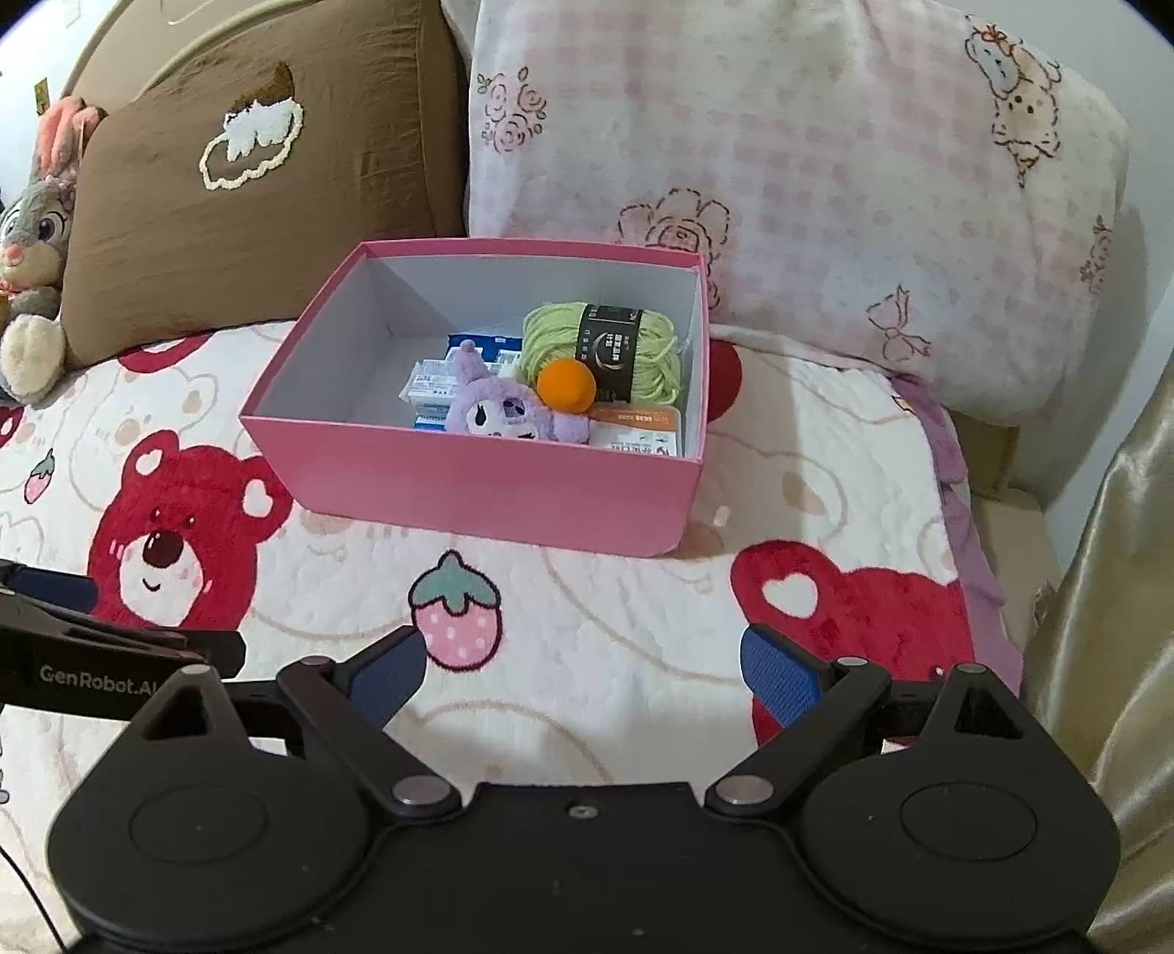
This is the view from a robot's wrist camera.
[request] What is the distance between the card at (639, 434) and the small ball at (566, 387), measured point to point?
[reply] As the crow flies, the card to the small ball at (566, 387) is 6.1 cm.
[request] How far is it from the plush toy at (507, 415) over to the box at (478, 481)?
[reply] From the plush toy to the box it is 5.8 cm.
[request] So how far away from us is the blanket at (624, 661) in this picture?
[reply] Seen from the camera, the blanket lies at a depth of 31.1 cm.
[request] I'm about to grab the small ball at (566, 387). How wide is it?
[reply] The small ball at (566, 387) is approximately 4.1 cm in width.
[request] How far apart, point to point, are the blanket and the yarn ball at (547, 338)?
[reply] The Euclidean distance from the blanket to the yarn ball at (547, 338) measures 22.6 cm.
[request] Work out how far the card is from the camera's viewpoint.
[reply] The distance from the camera to the card is 37.2 cm.
